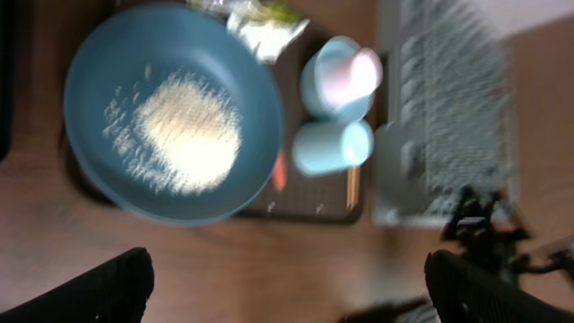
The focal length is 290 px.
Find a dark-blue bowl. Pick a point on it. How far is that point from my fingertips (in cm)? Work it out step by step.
Where the fingertips would meet: pixel (286, 265), depth ≈ 9.5 cm
Dark-blue bowl: pixel (160, 36), depth ≈ 28.8 cm
Forward = object depth − fingertip depth = 28.8 − 9.5 = 19.3 cm
Right of the fingertips ≈ -12.8 cm
Down from the fingertips ≈ -15.9 cm
Total distance = √(forward² + right² + down²) = √(19.3² + (-12.8)² + (-15.9)²) = 28.1 cm
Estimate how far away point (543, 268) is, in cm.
34.8
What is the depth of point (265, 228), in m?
0.37
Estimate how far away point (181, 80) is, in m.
0.31
